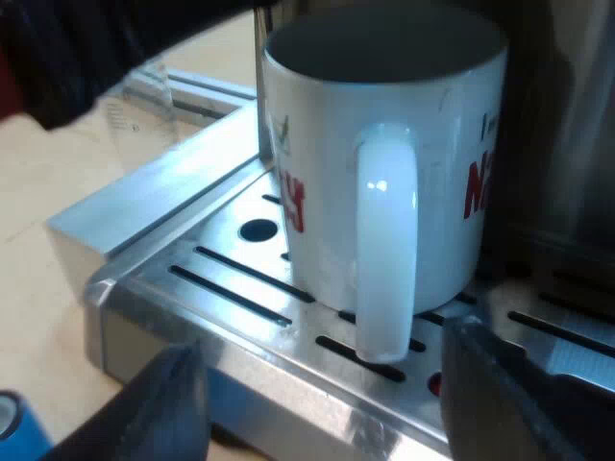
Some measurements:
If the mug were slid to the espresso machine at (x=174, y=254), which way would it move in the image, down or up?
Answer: down
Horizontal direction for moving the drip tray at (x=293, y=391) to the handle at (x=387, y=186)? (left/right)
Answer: right
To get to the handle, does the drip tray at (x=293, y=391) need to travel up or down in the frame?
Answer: up
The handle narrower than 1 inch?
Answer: Yes.
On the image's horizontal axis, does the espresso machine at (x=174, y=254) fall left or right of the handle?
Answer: left
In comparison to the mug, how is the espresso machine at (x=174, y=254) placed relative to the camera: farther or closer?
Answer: farther
